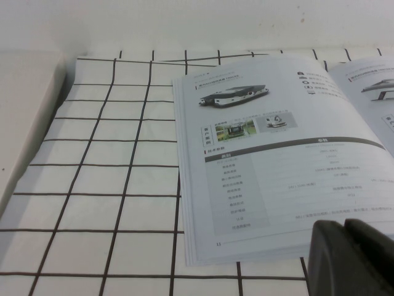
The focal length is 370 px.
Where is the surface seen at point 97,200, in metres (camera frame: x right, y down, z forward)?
(-0.091, 0.045, 0.349)

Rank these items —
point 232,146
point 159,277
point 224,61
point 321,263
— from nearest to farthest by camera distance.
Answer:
point 321,263 < point 159,277 < point 232,146 < point 224,61

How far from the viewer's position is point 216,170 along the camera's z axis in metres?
0.372

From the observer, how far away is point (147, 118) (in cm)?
45.1

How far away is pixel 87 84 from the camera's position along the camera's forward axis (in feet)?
1.681

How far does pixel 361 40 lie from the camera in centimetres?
58.7

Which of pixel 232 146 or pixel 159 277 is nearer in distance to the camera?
pixel 159 277

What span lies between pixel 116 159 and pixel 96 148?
0.031m

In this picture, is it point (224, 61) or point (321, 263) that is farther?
point (224, 61)

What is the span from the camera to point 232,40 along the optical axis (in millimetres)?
573

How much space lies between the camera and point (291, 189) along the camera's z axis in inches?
13.37

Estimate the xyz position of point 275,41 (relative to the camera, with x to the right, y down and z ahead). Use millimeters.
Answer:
(126, -172, 580)

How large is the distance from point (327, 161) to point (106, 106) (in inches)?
10.81

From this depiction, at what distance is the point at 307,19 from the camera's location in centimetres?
56.0

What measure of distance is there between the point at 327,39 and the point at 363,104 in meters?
0.177

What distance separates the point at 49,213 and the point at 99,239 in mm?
61

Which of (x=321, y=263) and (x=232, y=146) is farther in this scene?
(x=232, y=146)

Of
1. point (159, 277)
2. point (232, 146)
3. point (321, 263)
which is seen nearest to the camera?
point (321, 263)

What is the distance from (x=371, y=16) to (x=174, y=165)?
40.2 cm

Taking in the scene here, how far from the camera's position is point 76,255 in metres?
0.303

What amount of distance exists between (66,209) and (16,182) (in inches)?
2.97

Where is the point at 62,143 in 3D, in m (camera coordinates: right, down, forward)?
(-0.148, -0.011, 0.417)

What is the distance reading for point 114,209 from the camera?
1.117 ft
